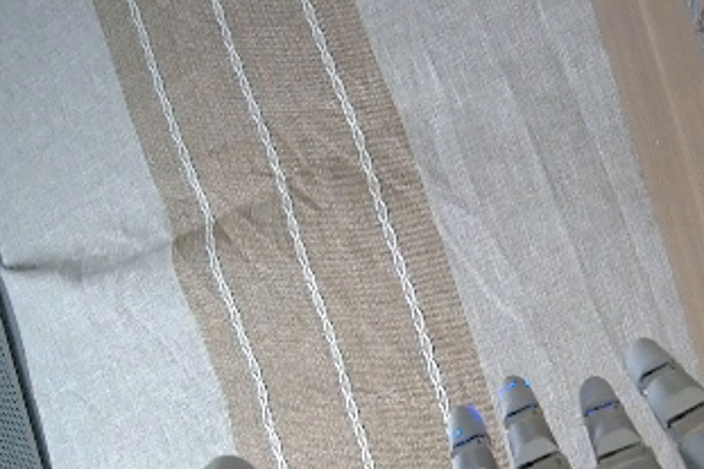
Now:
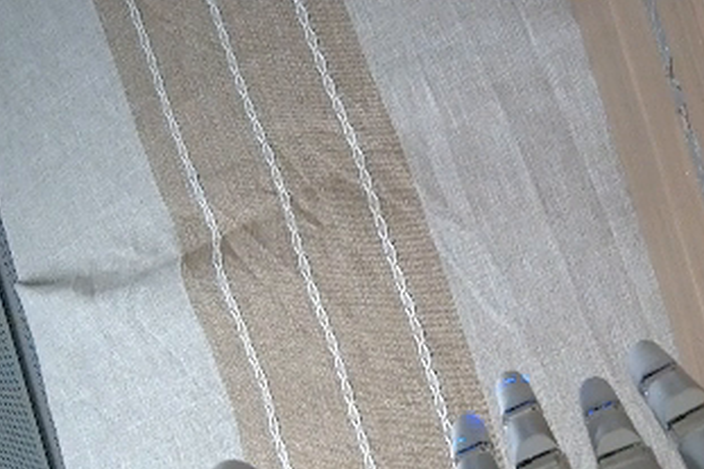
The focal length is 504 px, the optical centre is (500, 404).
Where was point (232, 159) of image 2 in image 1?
[226, 139]
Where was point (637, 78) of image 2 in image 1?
[658, 43]
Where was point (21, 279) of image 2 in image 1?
[6, 264]
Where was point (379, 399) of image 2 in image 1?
[377, 391]
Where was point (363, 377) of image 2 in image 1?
[361, 367]
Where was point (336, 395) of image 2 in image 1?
[332, 387]
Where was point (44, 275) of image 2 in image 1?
[29, 259]
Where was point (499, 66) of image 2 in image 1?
[506, 43]
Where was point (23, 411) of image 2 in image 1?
[15, 403]
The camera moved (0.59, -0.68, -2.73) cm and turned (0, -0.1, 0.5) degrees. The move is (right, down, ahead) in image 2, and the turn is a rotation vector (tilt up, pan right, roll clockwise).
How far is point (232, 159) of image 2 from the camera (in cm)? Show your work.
In image 1: (226, 139)
Lens distortion: small, but non-square pixels can throw off triangulation
Estimated depth ≈ 64.9 cm
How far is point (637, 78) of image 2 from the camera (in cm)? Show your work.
In image 1: (658, 43)
Lens distortion: small, but non-square pixels can throw off triangulation
Estimated depth ≈ 38.4 cm
